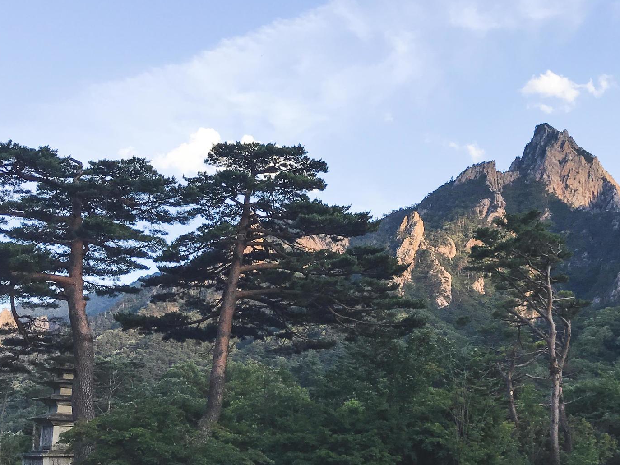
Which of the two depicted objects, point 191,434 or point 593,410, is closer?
point 191,434

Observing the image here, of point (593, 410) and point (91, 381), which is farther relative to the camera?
point (593, 410)

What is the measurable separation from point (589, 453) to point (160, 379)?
33.5 metres

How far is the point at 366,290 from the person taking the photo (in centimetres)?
2687

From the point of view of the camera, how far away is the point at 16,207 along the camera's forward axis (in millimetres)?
27058

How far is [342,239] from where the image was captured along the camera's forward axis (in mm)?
28299

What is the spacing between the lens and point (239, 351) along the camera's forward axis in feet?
222

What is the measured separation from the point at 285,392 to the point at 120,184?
1064 centimetres

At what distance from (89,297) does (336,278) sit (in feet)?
30.7

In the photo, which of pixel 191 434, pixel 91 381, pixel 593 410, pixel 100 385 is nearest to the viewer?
pixel 191 434

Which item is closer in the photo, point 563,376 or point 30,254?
point 30,254

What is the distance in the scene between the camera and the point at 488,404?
24865 millimetres

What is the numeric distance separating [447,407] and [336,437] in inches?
145

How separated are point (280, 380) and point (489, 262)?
59.5 ft

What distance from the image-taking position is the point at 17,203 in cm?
2703

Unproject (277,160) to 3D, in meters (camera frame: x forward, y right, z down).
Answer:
(27.01, -1.03, -2.38)

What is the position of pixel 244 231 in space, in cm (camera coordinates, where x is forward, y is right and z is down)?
(2715, -215, -3)

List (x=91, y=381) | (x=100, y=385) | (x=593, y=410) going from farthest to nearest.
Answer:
(x=100, y=385), (x=593, y=410), (x=91, y=381)

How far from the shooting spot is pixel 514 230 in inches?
1040

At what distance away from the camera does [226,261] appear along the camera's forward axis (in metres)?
27.7

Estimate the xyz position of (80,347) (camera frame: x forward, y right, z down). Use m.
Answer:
(27.16, -7.50, 3.80)

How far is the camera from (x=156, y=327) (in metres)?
29.1

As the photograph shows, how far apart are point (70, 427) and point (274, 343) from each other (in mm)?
35354
